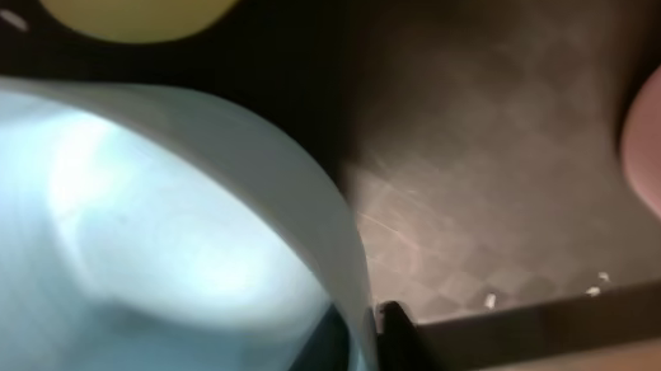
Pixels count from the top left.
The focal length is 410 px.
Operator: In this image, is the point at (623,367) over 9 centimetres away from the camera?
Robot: Yes.
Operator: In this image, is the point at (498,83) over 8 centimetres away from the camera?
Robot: Yes.
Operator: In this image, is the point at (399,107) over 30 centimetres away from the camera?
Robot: No.
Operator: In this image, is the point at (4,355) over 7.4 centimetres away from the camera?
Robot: Yes.
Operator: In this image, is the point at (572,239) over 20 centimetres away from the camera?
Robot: No.
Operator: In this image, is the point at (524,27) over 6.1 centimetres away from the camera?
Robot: Yes.
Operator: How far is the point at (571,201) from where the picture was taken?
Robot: Around 12.4 centimetres.
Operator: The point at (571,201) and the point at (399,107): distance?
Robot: My estimate is 6.3 centimetres.
